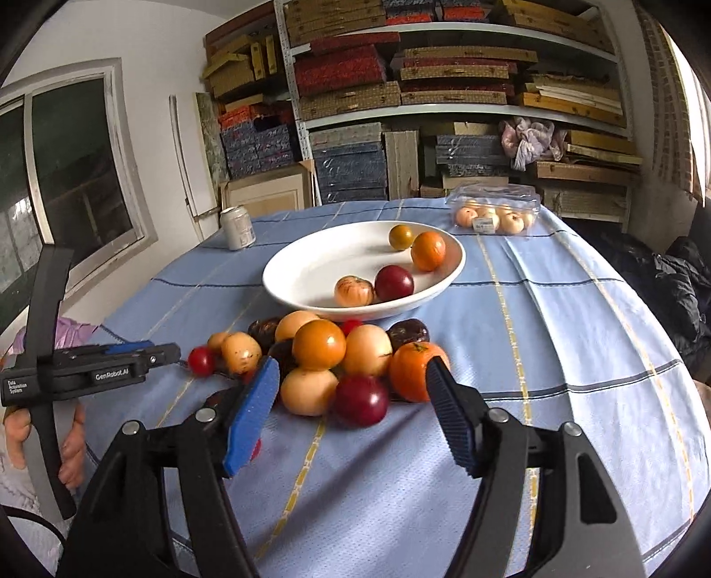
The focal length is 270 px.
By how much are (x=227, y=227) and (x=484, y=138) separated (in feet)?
4.064

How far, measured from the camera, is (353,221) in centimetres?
58.5

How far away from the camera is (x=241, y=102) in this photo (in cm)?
135.9

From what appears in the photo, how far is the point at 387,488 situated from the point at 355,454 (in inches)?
1.38

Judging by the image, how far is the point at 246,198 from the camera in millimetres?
1478

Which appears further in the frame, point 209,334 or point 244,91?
point 244,91

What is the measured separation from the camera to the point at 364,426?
169 millimetres

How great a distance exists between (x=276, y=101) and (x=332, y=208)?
1.477 meters

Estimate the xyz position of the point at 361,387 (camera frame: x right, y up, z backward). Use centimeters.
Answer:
(0.7, -6.4, -17.5)

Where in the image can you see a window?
(67, 187)

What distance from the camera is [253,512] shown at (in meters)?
0.128

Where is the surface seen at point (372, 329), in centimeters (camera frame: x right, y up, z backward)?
(1.7, -2.9, -21.3)

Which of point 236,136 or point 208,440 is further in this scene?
point 236,136

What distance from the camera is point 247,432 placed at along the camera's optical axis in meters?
0.076

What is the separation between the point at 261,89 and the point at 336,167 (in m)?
0.825

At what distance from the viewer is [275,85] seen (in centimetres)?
134.7

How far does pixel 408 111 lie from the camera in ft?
3.607

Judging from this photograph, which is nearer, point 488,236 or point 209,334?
point 209,334
